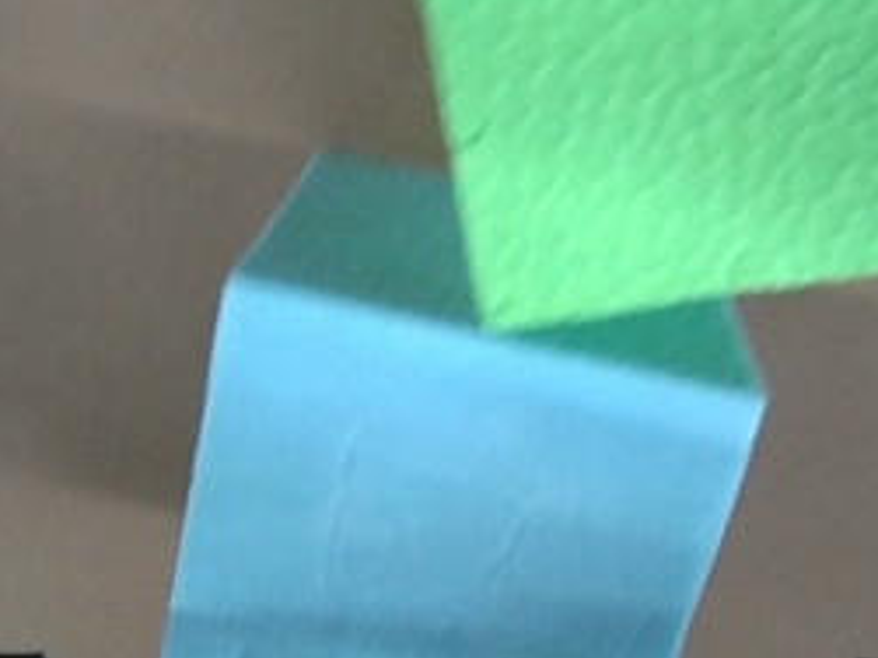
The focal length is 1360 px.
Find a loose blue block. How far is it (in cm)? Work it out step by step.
Position in the image: (459, 544)
Edge pixels: (198, 441), (718, 550)
Apparent size = sqrt((718 - 198)^2 + (550 - 441)^2) = 531 px
Actual size: about 5.9 cm
Distance from the camera = focal length * actual size / apparent size = 1360 * 5.9 / 531 = 15.1 cm
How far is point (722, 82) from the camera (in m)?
0.134
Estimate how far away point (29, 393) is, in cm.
21.3
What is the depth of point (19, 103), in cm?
20.0
